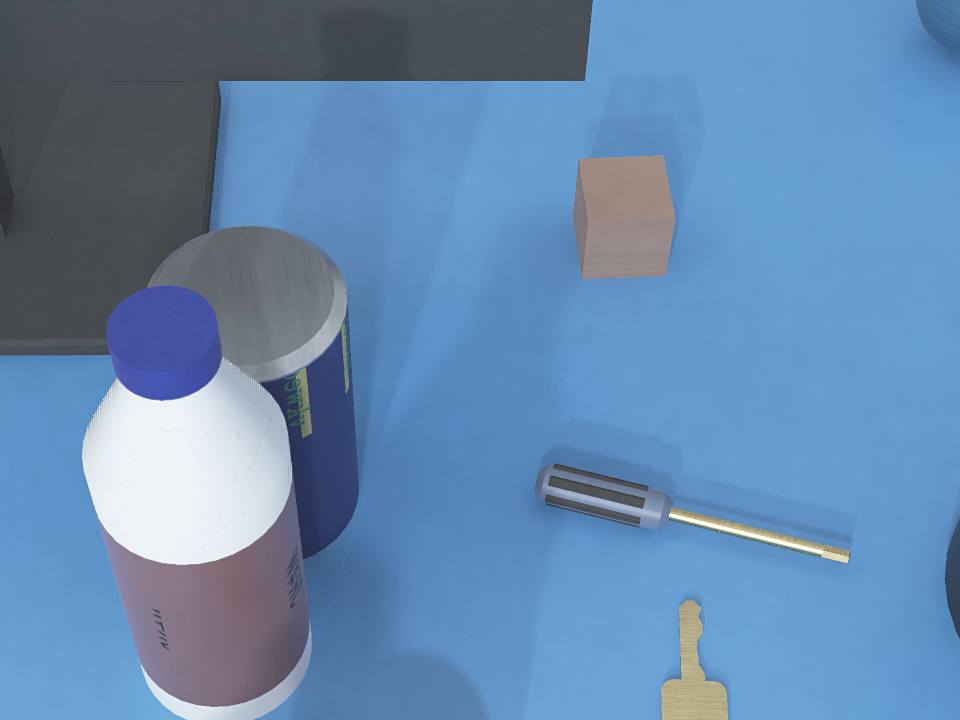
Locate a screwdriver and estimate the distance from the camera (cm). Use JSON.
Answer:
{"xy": [652, 509], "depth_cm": 63.4}

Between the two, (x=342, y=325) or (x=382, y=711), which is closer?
(x=342, y=325)

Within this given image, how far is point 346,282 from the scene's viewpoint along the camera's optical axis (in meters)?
0.71

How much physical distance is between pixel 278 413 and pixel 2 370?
0.21 meters

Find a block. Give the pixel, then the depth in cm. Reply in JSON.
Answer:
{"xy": [623, 217], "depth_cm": 69.2}

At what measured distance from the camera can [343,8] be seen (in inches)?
25.62

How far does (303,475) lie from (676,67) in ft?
1.03

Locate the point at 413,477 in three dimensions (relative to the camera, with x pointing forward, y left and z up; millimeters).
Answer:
(657, 26, -45)

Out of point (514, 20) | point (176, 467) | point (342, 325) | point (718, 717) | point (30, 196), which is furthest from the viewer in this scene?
point (30, 196)

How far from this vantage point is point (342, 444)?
23.47 inches

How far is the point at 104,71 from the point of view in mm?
673

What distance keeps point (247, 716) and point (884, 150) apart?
0.38 m

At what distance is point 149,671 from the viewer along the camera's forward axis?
58.2 centimetres

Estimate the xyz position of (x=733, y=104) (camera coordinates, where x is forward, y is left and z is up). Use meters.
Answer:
(0.783, -0.116, 0.117)

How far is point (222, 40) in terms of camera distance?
66.2cm

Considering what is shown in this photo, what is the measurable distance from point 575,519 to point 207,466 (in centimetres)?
20.1

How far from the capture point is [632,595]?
24.74 inches

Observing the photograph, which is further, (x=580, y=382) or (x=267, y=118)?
(x=267, y=118)

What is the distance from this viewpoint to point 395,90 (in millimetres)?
784
